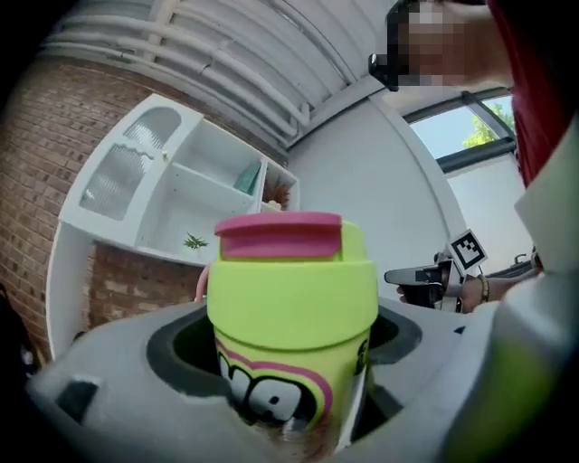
- From this vantage point, how far off is the spot at (263, 167) in inches? Return JSON.
- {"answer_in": 28.5}
- How much distance lies between the spot at (350, 150) and the spot at (352, 341), point to point in inches? Return JSON.
- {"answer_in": 49.0}
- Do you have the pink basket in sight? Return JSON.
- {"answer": false}
